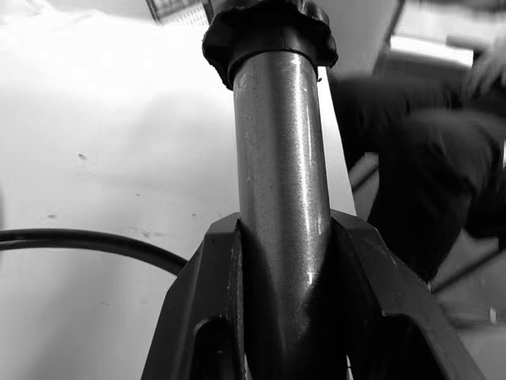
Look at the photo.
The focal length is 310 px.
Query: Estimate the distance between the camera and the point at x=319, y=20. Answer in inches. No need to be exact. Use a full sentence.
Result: The range from the camera to the point at x=319, y=20 is 3 inches.
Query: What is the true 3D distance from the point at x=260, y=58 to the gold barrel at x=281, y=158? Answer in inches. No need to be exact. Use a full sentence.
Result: From the point at x=260, y=58 to the gold barrel at x=281, y=158 it is 1 inch.
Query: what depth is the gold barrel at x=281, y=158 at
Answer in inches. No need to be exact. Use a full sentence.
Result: The distance between the lens and the gold barrel at x=281, y=158 is 3 inches.
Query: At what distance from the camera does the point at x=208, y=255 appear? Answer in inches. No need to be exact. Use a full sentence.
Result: Seen from the camera, the point at x=208, y=255 lies at a depth of 3 inches.
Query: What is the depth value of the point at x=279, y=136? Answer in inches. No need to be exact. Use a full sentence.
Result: The scene depth at the point at x=279, y=136 is 3 inches.
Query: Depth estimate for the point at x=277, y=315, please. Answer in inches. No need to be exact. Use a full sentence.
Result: The range from the camera to the point at x=277, y=315 is 3 inches.
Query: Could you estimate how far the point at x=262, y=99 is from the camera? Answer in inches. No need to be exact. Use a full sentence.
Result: The camera sees the point at x=262, y=99 at a depth of 3 inches.
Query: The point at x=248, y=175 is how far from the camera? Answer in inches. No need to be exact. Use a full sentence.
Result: The point at x=248, y=175 appears at a camera distance of 3 inches.
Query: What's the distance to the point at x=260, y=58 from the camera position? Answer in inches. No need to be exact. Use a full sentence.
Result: Looking through the camera, the point at x=260, y=58 is about 3 inches away.
